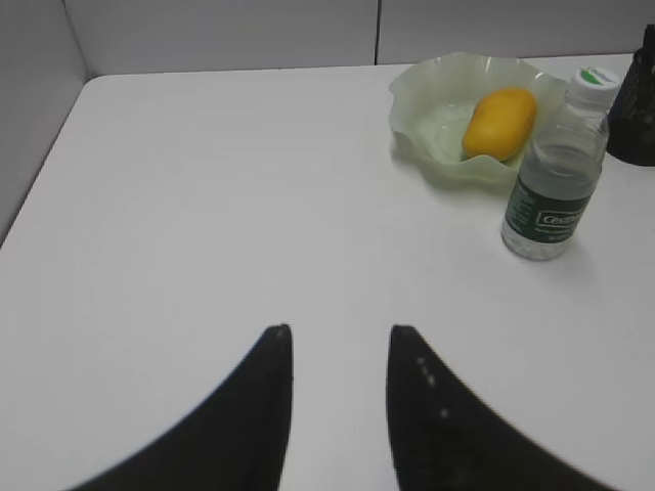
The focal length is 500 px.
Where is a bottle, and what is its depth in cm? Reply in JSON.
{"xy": [553, 184], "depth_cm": 40.0}
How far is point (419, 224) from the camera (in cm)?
49.2
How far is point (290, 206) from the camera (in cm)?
51.1
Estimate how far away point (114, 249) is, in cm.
47.2
